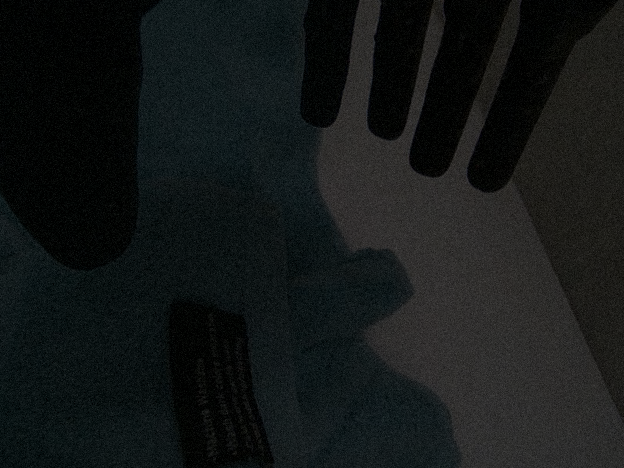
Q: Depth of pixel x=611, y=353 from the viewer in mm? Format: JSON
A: {"result_mm": 497}
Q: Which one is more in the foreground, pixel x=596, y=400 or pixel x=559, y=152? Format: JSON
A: {"result": "pixel x=596, y=400"}
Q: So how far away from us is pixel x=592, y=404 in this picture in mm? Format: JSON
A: {"result_mm": 441}
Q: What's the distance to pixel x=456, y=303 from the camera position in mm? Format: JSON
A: {"result_mm": 353}
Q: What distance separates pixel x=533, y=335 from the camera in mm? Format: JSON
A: {"result_mm": 424}
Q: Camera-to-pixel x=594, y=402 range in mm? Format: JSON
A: {"result_mm": 448}
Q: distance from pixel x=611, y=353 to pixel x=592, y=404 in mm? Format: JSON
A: {"result_mm": 88}
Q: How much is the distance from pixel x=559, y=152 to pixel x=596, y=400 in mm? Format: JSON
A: {"result_mm": 305}
